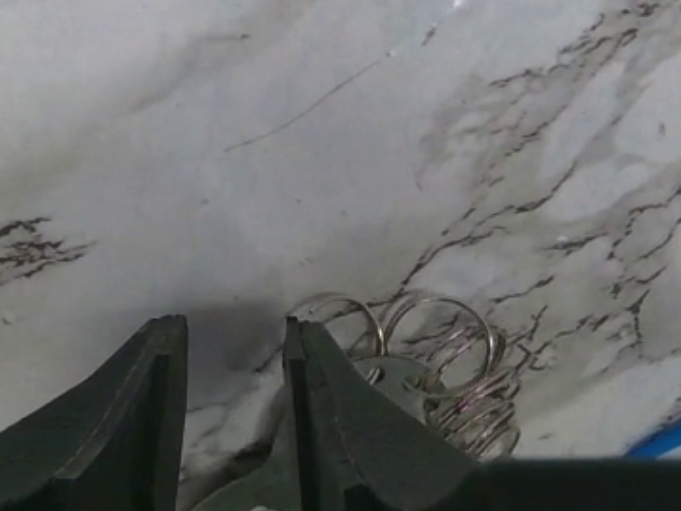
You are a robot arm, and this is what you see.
The distance from the camera to point column 304, row 2 is 0.140m.
From the viewpoint of this photo, point column 439, row 246 is 0.168m away.
The distance separating point column 416, row 265 and point column 439, row 246 is roughly 0.007m.
Point column 416, row 265 has a depth from the camera of 0.168m.
As the crow flies, point column 323, row 431 to point column 308, row 105 is 0.076m.
From the lens, point column 308, row 105 is about 0.147m away.
Weighing point column 323, row 431 against point column 554, row 88 for camera distance, the nearer is point column 323, row 431.
